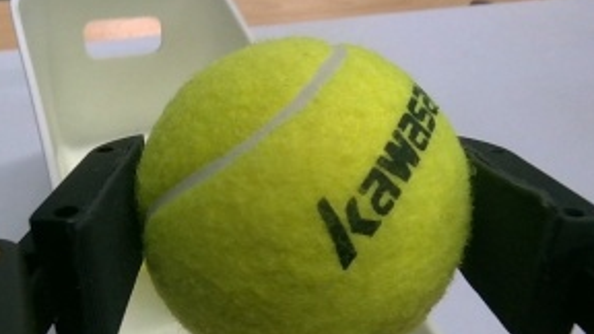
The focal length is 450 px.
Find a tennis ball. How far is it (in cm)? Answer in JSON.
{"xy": [304, 190], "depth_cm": 7.3}
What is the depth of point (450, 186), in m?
0.082
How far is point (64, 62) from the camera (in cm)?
23.5
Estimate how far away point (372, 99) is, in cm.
7.8
